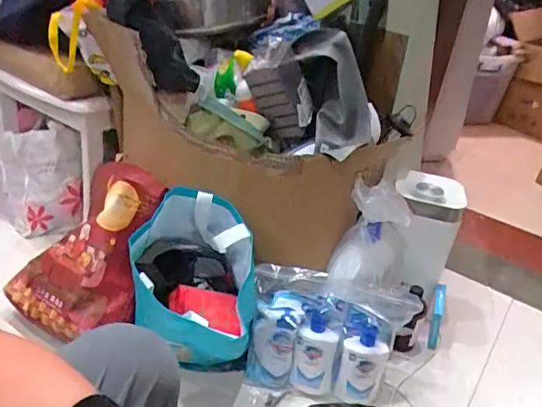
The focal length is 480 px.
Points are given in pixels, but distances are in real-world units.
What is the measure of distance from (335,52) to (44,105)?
0.835m

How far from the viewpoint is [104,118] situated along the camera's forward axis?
1300 mm

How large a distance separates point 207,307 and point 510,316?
0.921 metres

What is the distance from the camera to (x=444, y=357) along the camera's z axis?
1.199m

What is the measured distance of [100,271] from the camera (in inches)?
39.11

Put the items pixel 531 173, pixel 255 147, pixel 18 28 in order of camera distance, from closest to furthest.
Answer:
1. pixel 255 147
2. pixel 18 28
3. pixel 531 173

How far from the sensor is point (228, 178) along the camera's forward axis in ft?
3.380

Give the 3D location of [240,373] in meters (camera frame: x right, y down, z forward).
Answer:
(-0.068, 0.374, 1.055)

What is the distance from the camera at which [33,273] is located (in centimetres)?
110.1

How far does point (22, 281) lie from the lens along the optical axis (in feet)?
3.660

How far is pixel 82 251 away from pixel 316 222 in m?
0.493

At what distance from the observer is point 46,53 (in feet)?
4.273

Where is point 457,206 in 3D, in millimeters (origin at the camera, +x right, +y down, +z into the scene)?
(441, 6, 1131)

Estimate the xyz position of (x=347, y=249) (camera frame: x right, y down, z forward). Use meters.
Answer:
(0.169, 0.102, 1.058)

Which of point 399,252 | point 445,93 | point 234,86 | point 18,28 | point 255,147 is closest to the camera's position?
point 255,147

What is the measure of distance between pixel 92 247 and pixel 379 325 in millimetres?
609

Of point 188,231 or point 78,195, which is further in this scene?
point 78,195

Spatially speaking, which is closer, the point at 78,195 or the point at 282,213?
the point at 282,213

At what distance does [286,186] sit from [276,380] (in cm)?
42.0

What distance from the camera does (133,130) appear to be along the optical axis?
1240mm

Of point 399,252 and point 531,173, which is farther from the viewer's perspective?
point 531,173

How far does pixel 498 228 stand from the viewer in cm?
192.3

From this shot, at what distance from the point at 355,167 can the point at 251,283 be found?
0.346 metres
